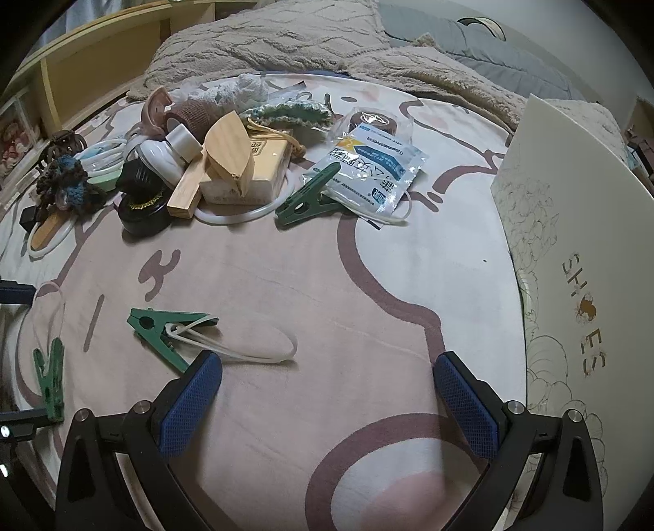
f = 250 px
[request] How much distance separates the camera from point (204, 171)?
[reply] 6.0 in
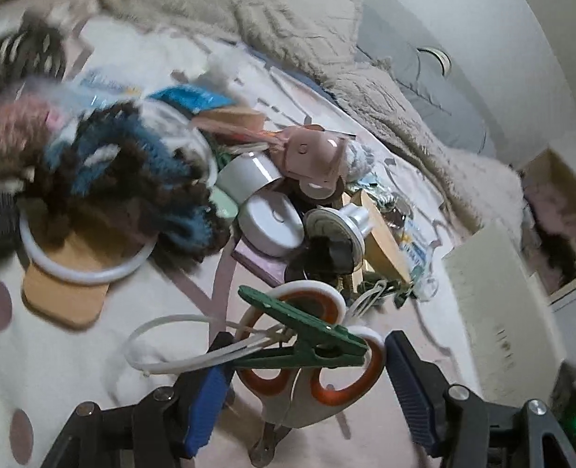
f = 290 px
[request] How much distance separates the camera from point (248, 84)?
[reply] 14.3 in
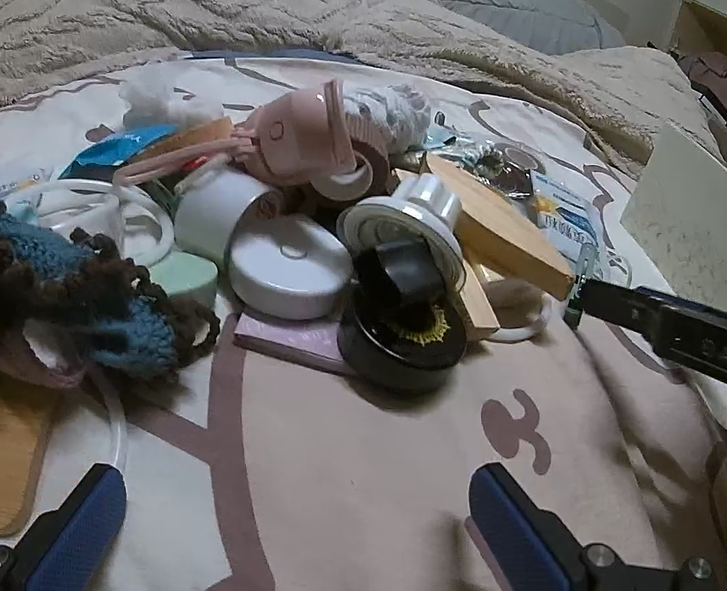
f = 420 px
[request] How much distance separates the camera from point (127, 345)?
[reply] 4.2 in
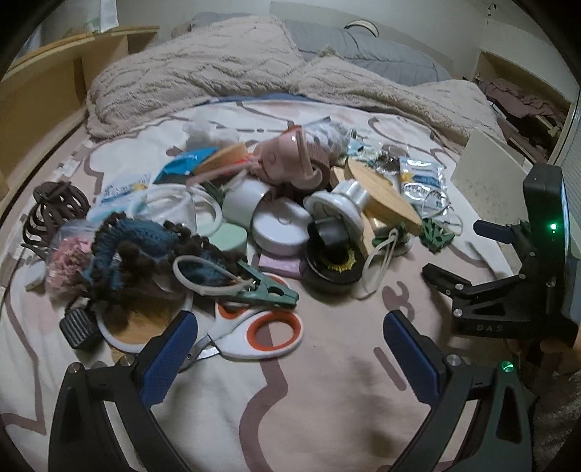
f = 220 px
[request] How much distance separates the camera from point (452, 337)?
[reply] 5.5 in
